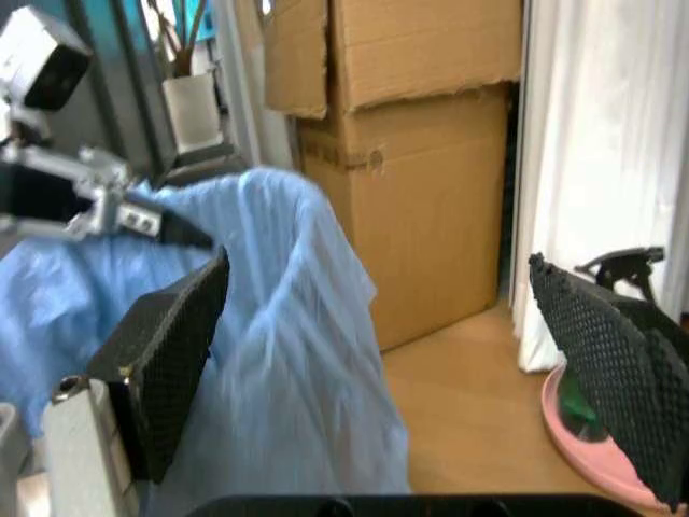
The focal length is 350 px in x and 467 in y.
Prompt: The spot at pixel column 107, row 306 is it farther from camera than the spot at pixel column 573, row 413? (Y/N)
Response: N

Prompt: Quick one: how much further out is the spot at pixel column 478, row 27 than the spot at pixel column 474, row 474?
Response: 8.5 centimeters

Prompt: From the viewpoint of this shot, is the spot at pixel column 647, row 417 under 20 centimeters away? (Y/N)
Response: Y

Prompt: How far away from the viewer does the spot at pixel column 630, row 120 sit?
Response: 49.5 centimeters

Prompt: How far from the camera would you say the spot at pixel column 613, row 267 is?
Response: 47.6 centimeters

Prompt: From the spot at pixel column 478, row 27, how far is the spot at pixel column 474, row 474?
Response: 56.5 centimeters

